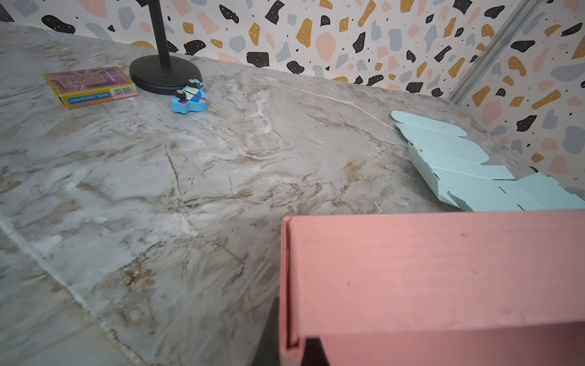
Q1. Is the blue toy's pixel x-coordinate less than half the image width?
A1. Yes.

Q2. Relative to the blue toy, does the gripper go away from or toward it when sliding slightly right in the camera's view?
A2. Away from.

